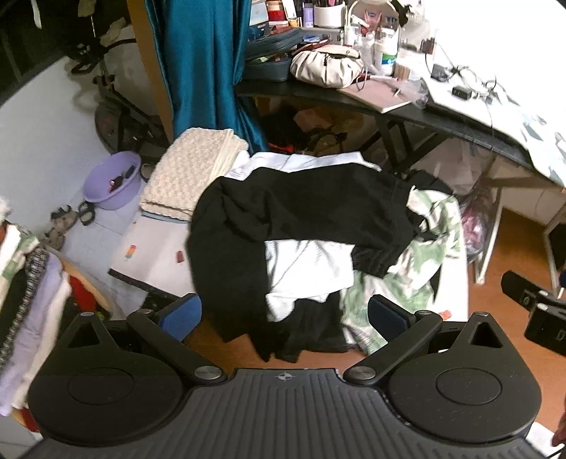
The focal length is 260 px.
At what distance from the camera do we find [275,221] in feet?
1.956

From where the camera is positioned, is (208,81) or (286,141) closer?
(208,81)

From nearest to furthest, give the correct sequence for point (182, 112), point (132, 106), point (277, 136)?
point (182, 112), point (277, 136), point (132, 106)

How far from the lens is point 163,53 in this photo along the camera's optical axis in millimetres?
533

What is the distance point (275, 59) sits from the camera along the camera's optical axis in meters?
0.715

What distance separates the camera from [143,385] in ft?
0.163

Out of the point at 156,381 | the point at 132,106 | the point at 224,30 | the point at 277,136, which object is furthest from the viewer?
the point at 132,106

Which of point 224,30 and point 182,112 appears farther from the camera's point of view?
point 182,112

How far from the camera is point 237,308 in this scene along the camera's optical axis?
0.525 meters

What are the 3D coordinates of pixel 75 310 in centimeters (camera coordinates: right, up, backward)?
(-50.6, -18.9, -46.9)

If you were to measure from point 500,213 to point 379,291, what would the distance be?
975 mm

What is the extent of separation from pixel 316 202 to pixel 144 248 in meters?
0.464

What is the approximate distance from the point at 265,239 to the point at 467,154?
0.915 m

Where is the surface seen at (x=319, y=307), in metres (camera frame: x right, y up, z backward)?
(0.073, -0.156, -0.532)

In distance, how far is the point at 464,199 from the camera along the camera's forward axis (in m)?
0.966

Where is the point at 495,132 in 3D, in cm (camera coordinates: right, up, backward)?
(62.4, 29.5, -54.8)

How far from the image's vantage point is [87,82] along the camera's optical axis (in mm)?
1235

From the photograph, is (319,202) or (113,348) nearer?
(113,348)

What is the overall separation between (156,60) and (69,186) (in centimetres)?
142.4

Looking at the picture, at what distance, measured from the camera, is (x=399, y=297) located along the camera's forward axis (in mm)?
506

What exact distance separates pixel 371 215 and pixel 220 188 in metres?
0.370

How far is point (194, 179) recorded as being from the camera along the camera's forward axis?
2.208ft

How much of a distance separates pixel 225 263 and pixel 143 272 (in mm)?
231
